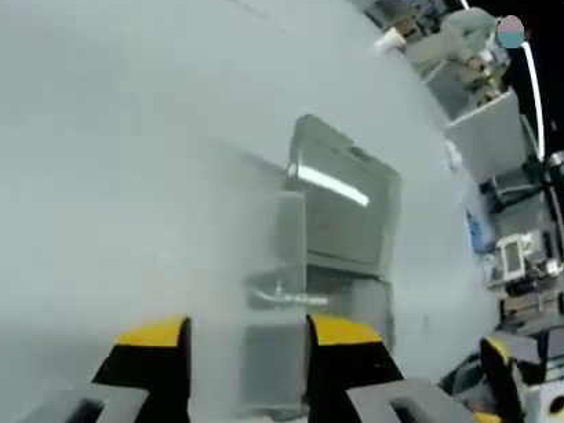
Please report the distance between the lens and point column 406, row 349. Approximately 39 cm.
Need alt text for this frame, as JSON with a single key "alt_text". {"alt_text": "Wrist camera view of black and yellow gripper fingers by an open plastic case on a pale surface, with cluttered equipment at right"}
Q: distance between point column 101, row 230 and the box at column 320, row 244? It comes to 17 cm.
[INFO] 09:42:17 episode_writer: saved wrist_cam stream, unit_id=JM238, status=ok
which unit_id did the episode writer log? The logged unit_id is JM238.
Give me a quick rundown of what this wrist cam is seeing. A two-fingered gripper with black and yellow tips is over a pale, smooth surface, with a clear or greyish plastic case with its lid open in front of it. Assorted equipment and clutter fill the right side, tilted and a bit blurry, against a dark background.
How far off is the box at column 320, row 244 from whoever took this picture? I'd say 25 cm.
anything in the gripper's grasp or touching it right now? Can't tell for sure; a pale, see-through shape is between the fingers.
